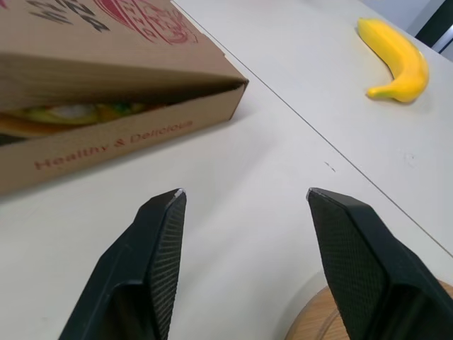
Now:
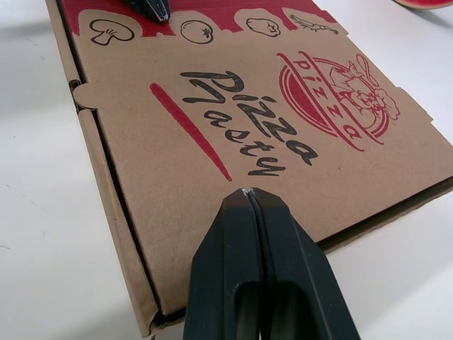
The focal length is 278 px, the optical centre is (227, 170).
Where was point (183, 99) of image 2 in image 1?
out of view
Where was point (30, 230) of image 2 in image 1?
out of view
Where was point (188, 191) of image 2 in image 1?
out of view
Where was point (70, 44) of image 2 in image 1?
out of view
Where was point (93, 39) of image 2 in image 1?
out of view
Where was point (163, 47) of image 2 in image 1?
out of view
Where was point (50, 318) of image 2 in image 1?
out of view
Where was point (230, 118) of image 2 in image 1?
out of view
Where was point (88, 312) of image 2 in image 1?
out of view
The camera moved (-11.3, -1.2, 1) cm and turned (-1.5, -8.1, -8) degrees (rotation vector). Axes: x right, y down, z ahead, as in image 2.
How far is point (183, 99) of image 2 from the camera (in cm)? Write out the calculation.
In image 1: out of view, so can't triangulate
Estimated depth ≈ 12.5 cm
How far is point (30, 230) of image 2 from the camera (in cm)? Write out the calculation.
In image 1: out of view, so can't triangulate
Estimated depth ≈ 11.6 cm
